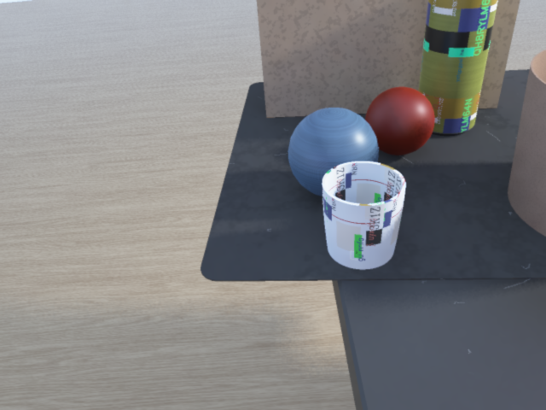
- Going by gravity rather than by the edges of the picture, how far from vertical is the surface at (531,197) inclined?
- 3 degrees
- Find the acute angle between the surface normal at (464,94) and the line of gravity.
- 90 degrees
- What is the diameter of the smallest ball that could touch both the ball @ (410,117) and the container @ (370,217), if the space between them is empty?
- 8 cm
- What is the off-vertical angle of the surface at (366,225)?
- 2 degrees
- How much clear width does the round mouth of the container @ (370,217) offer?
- 5 cm
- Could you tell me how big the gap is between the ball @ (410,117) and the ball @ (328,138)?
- 2 cm
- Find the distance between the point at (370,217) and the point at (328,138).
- 8 cm
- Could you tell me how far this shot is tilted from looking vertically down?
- 55 degrees
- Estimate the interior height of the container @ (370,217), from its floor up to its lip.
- 4 cm
